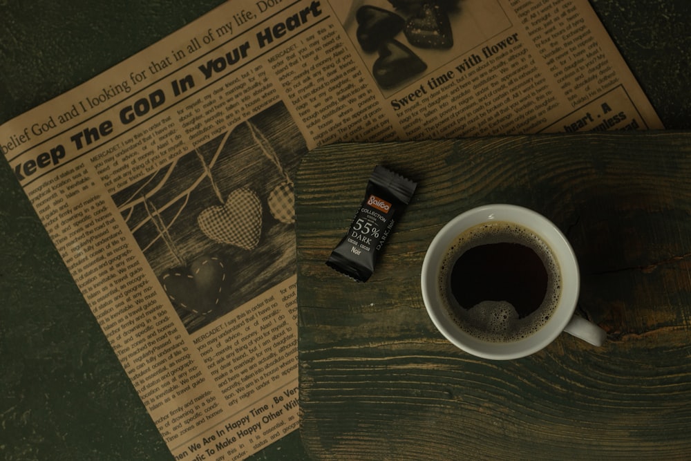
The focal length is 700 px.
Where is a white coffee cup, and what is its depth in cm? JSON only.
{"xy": [559, 312], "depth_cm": 34.5}
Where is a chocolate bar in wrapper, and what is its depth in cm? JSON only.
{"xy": [372, 223], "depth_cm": 39.4}
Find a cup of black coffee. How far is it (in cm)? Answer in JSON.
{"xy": [504, 283], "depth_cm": 38.1}
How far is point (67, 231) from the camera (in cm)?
46.3
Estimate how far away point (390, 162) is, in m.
0.401
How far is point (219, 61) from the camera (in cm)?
46.3
